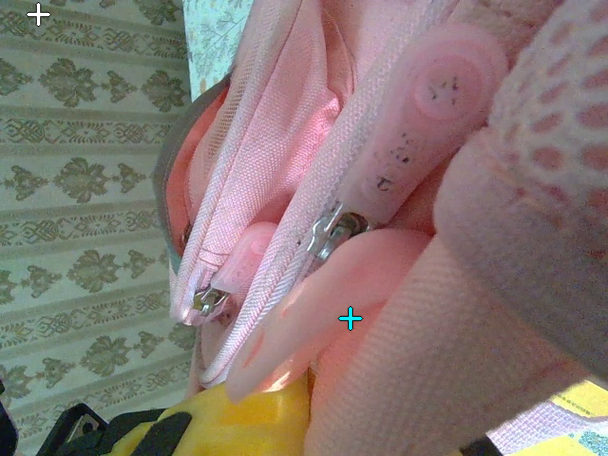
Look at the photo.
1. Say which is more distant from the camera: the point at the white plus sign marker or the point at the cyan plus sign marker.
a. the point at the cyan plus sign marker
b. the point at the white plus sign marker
b
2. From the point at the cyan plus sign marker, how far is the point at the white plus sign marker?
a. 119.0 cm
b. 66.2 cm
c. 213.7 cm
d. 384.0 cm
b
